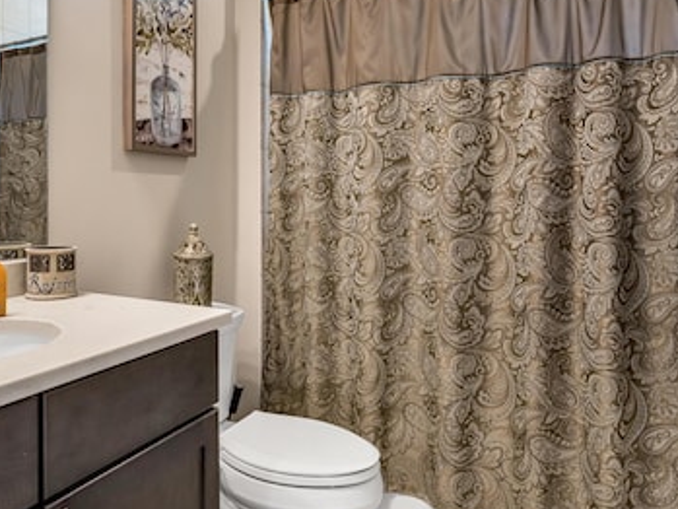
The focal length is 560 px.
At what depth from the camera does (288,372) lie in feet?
6.93

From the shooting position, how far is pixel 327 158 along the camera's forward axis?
2.00 m

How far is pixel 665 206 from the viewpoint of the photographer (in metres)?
1.67

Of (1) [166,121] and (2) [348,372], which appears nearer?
(1) [166,121]

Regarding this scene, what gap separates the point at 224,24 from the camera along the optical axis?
2.03 m

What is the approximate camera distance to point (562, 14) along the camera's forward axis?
1.72m

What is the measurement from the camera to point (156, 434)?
3.20 ft

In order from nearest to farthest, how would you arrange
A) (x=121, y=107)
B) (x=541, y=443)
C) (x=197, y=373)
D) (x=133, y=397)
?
(x=133, y=397) → (x=197, y=373) → (x=121, y=107) → (x=541, y=443)

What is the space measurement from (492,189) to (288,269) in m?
0.75

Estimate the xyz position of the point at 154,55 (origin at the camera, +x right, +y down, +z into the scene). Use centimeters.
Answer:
(-57, -62, 163)

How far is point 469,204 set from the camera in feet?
6.04

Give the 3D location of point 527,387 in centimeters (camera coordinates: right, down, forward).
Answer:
(55, 39, 184)

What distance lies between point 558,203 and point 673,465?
76 centimetres

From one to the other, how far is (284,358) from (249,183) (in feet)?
2.19

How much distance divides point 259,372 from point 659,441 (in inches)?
49.3

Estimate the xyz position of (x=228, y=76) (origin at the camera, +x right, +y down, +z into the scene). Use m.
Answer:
(-0.43, -0.68, 2.05)

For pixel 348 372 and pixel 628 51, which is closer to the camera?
pixel 628 51

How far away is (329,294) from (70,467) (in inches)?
51.0

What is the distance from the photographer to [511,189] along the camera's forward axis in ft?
5.90

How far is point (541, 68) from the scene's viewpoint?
1.74 m

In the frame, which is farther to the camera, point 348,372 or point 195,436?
point 348,372

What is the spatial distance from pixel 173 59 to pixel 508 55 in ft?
3.45

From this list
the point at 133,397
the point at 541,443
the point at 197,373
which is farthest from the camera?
the point at 541,443
